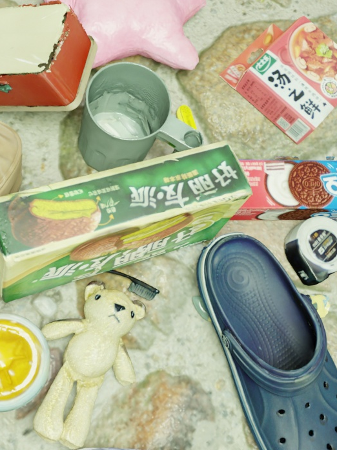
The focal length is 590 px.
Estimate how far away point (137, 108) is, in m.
0.570
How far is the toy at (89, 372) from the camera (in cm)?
55.5
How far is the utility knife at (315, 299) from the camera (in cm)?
62.7
